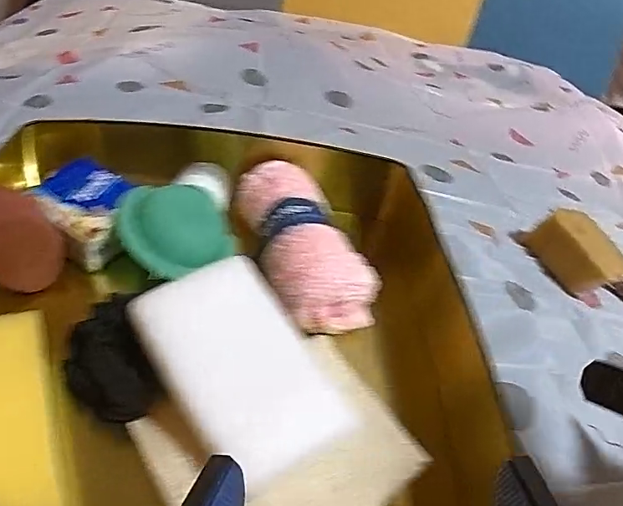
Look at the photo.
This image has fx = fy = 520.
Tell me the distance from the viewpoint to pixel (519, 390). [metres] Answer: 0.285 m
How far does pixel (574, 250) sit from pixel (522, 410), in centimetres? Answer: 17.5 cm
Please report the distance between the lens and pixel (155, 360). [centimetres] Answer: 20.1 cm
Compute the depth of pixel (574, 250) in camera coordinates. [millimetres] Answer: 386 mm
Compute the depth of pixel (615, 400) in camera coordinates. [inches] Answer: 6.8 in
